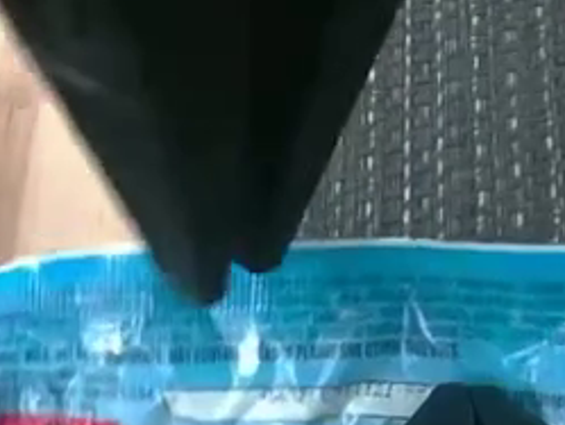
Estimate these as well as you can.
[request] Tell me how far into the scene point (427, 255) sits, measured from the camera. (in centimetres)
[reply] Maybe 12 cm.
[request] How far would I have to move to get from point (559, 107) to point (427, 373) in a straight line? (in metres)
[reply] About 0.06 m apart.
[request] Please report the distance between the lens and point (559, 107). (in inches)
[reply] Maybe 6 in.
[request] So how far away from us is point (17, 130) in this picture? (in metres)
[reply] Depth: 0.19 m.
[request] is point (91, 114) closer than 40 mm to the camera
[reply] nope
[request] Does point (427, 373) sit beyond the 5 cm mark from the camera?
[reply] yep
